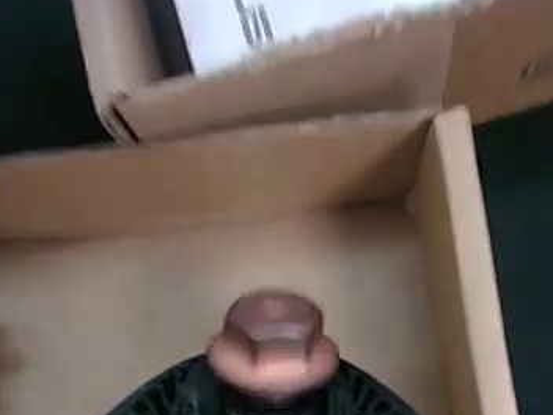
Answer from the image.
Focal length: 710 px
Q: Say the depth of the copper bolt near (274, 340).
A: That's 4 inches.
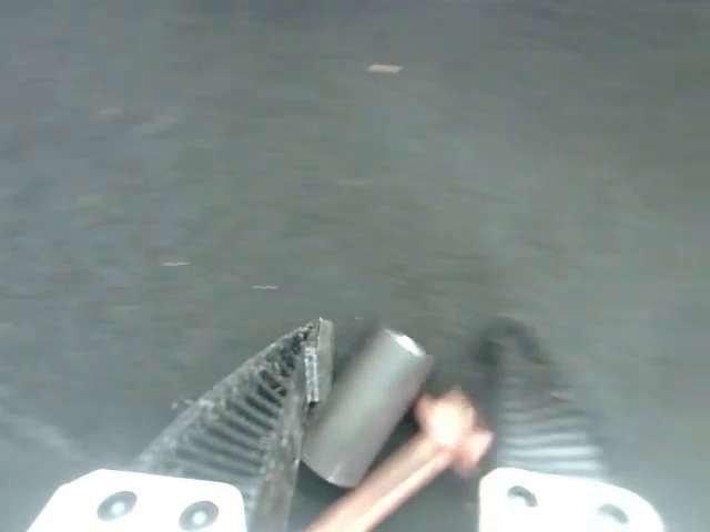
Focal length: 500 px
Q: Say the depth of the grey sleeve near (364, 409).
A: That's 5 inches.
